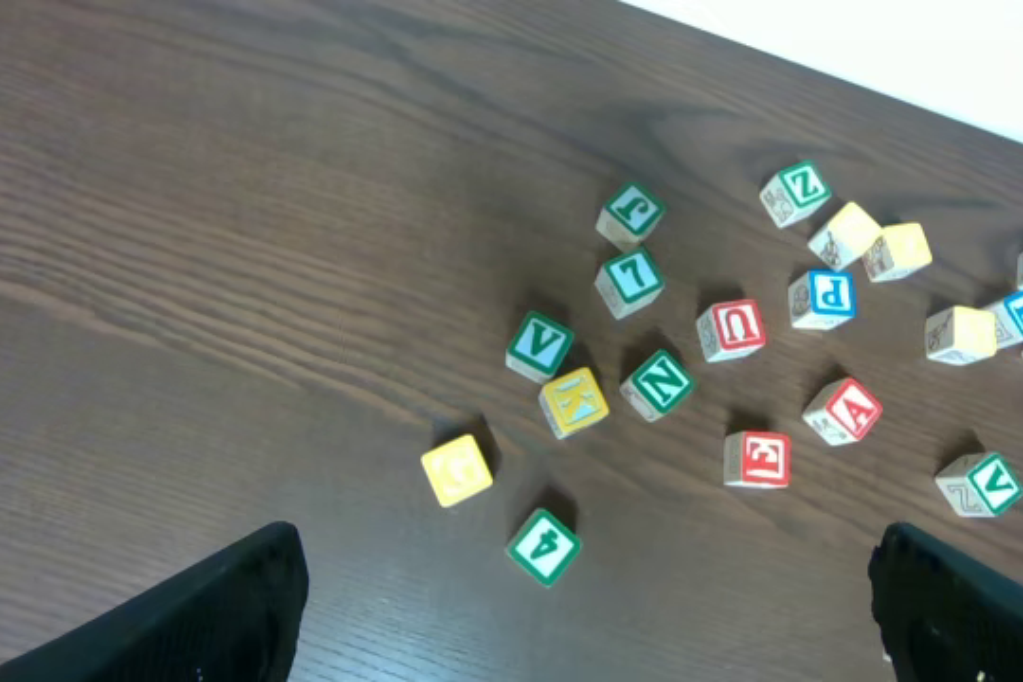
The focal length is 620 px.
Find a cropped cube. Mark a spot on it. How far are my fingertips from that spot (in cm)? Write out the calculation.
Where the fingertips would meet: pixel (578, 559), depth ≈ 9.5 cm
Cropped cube: pixel (842, 413), depth ≈ 37.4 cm
Ahead = object depth - fingertip depth = 37.4 - 9.5 = 27.9 cm
Right of the fingertips ≈ 15.8 cm
Down from the fingertips ≈ 1.0 cm
Straight-line distance = sqrt(ahead^2 + right^2 + down^2) = sqrt(27.9^2 + 15.8^2 + 1.0^2) = 32.1 cm
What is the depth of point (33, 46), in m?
0.392
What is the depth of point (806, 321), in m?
0.405
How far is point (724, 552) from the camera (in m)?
0.371
